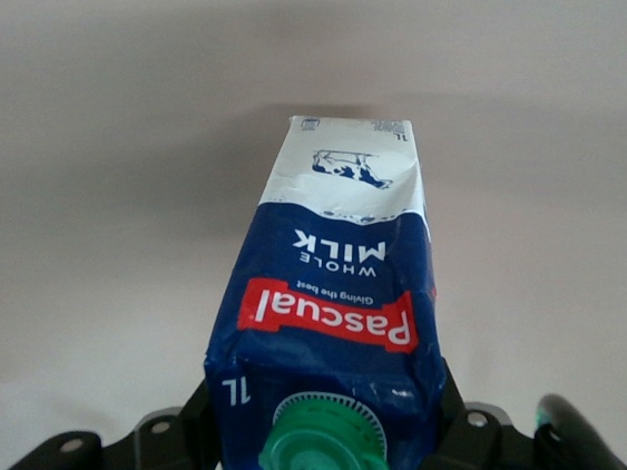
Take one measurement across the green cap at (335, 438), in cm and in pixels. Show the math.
Physical size ≈ 3.0 cm
Edge pixels: (267, 438), (382, 438)
Apparent size = 382 − 267 = 115 px
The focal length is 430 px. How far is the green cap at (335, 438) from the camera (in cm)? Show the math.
Depth = focal length × physical size / apparent size = 430 × 3.0 / 115 = 11.2 cm
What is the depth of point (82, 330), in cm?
48.3
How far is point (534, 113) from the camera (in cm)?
34.8
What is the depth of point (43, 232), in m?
0.413
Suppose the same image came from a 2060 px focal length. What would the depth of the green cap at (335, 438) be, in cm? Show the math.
Depth = focal length × physical size / apparent size = 2060 × 3.0 / 115 = 53.7 cm
